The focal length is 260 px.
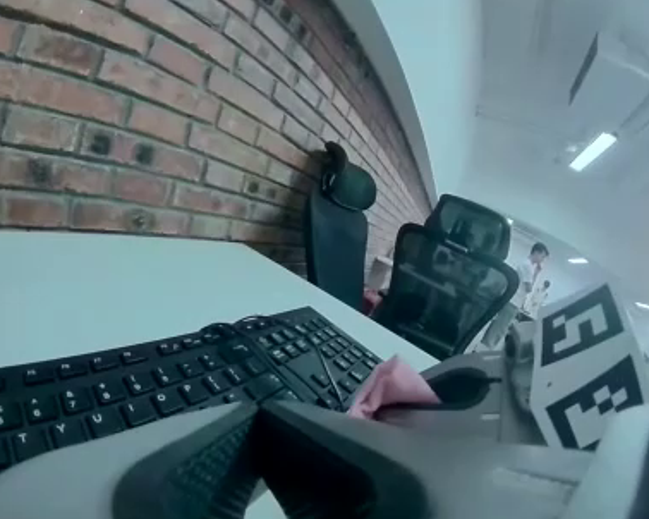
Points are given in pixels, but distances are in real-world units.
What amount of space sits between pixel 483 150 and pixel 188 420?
4385mm

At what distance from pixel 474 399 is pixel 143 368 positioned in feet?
0.781

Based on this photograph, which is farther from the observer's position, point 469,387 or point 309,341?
point 309,341

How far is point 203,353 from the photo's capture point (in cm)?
17.3

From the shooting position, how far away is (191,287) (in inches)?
12.27

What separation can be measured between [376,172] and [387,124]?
9.00 inches

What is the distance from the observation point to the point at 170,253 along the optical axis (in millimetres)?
388

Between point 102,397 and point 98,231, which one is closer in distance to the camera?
point 102,397

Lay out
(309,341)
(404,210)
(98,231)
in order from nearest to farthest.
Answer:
1. (309,341)
2. (98,231)
3. (404,210)

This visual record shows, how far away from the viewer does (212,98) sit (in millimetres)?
426

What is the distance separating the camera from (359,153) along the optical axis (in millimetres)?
1042

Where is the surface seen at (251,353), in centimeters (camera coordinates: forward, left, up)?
(19.9, 5.8, -7.8)

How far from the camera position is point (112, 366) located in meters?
0.114

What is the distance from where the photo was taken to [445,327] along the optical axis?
43.07 inches

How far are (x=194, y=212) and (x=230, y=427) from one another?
51.1 cm

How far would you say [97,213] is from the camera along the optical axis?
31.9cm

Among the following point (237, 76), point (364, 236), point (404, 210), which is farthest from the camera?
point (404, 210)

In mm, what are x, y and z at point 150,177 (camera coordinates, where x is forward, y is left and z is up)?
(382, 300, 154)

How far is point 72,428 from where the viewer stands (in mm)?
69

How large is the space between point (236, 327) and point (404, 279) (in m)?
1.038

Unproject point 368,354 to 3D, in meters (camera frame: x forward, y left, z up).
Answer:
(0.300, -0.054, -0.110)

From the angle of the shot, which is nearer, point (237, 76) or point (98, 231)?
point (98, 231)

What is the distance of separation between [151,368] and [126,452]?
0.104 m
